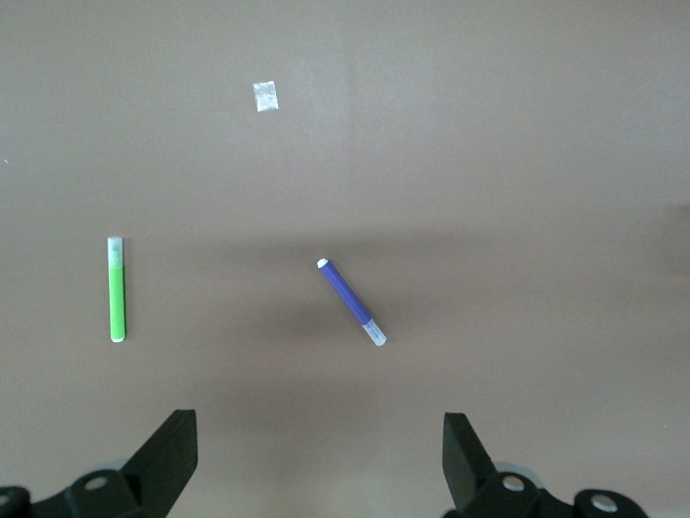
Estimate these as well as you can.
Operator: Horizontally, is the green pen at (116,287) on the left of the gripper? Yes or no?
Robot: yes
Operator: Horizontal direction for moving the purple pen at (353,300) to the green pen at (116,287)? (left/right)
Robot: left
